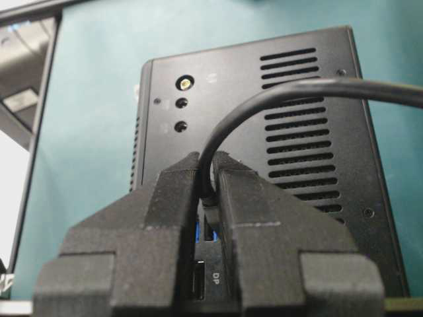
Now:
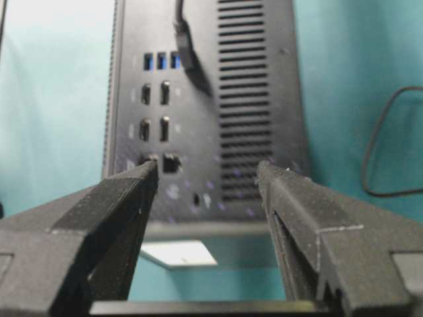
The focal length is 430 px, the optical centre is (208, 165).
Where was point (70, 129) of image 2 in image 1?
hidden
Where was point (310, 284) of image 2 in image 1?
on the gripper
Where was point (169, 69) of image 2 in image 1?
[204, 235]
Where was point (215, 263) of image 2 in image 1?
out of view
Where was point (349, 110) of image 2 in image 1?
out of view
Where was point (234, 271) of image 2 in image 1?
out of view
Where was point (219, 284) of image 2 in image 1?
out of view
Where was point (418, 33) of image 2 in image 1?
out of view
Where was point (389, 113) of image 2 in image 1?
out of view
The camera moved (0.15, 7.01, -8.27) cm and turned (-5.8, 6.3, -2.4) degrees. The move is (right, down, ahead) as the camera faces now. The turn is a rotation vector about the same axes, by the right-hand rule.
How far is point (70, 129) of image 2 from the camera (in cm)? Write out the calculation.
Same point in image 1: hidden, so can't triangulate
Depth by eye ≈ 45.7 cm
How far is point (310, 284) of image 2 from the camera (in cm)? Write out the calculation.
Same point in image 1: it moves with the camera, so can't triangulate
Depth by eye ≈ 11.6 cm
